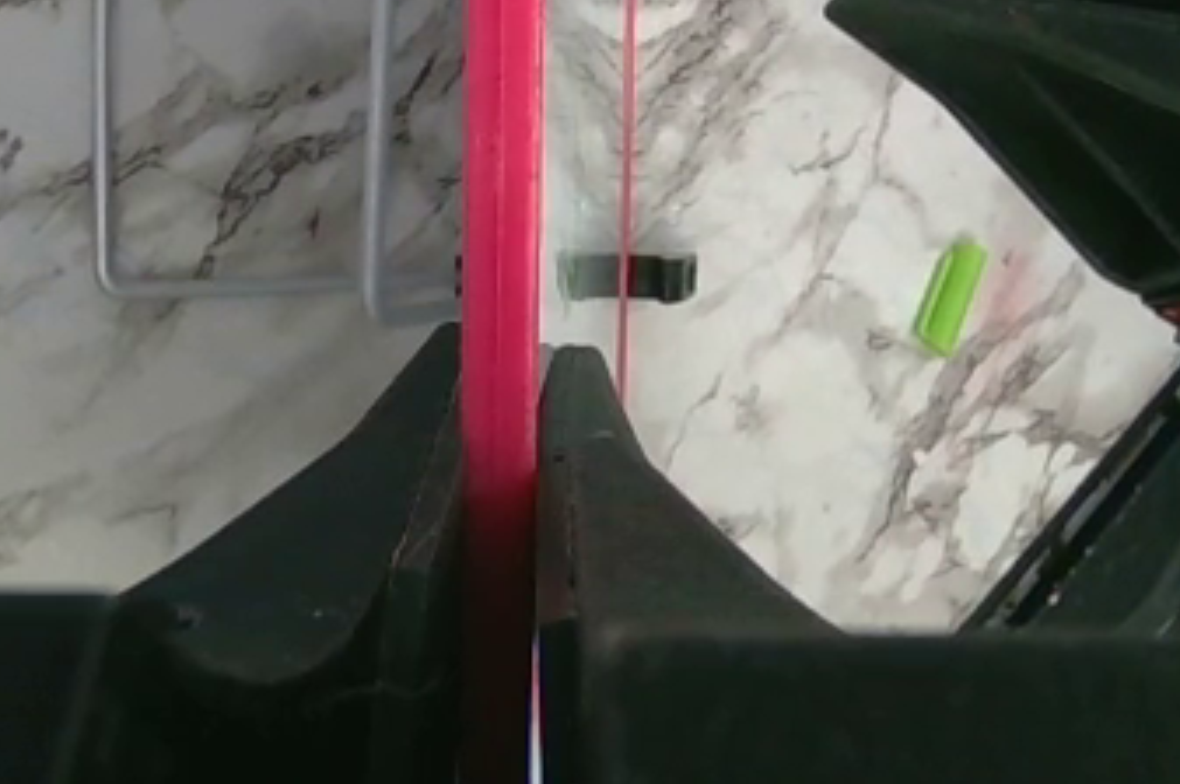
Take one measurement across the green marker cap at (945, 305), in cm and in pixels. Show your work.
True span: about 4.4 cm
Edges: (930, 350), (969, 238)
Apparent span = sqrt((969 - 930)^2 + (350 - 238)^2) = 119 px
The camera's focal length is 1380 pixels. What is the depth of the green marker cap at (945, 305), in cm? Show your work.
Distance from the camera = focal length * true span / apparent span = 1380 * 4.4 / 119 = 51.0 cm
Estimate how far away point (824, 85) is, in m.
0.467
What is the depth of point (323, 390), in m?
0.383
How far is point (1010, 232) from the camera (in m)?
0.520
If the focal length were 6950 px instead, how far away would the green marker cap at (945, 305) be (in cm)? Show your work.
Distance from the camera = focal length * true span / apparent span = 6950 * 4.4 / 119 = 257.0 cm
